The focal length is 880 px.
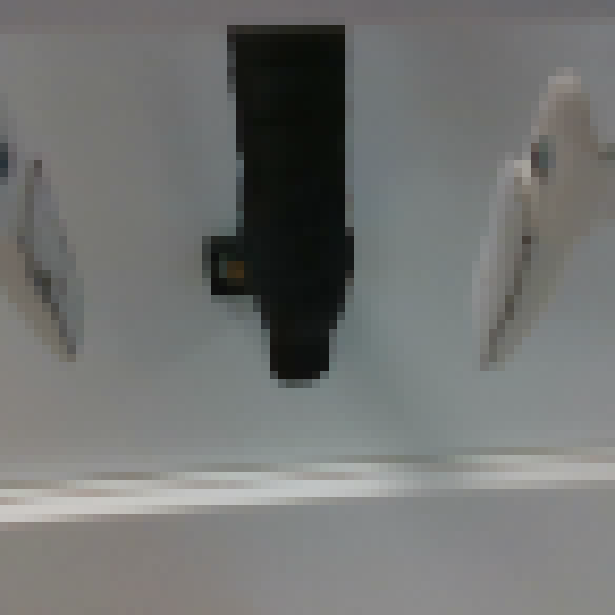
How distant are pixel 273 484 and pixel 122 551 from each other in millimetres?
67

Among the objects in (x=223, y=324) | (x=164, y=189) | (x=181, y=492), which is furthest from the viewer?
(x=181, y=492)

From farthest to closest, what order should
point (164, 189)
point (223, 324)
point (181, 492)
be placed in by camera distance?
1. point (181, 492)
2. point (223, 324)
3. point (164, 189)

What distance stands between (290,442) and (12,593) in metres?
0.130

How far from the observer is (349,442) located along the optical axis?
1.171ft

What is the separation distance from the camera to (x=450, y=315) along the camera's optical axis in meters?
0.329

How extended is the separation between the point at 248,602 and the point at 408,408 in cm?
11.2

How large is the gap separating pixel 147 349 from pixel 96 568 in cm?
10.1

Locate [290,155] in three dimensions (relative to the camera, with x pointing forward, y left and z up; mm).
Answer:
(216, 4, 37)

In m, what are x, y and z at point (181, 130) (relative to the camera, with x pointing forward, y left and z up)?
(0.283, 0.040, 0.057)

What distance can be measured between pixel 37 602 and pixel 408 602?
0.156 meters

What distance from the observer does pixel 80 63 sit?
0.270 m

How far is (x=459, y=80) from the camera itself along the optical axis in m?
0.282

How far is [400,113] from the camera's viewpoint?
0.286 m

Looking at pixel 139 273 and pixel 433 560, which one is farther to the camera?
pixel 433 560

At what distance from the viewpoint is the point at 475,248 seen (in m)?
0.315

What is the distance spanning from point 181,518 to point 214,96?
0.168m

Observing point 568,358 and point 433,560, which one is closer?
point 568,358

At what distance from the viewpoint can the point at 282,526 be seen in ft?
1.173

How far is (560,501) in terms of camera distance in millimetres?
363

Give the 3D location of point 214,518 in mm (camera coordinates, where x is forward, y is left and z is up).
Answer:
(352, 37, -84)

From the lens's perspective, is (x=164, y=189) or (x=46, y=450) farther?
(x=46, y=450)

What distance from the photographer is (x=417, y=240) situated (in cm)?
31.1
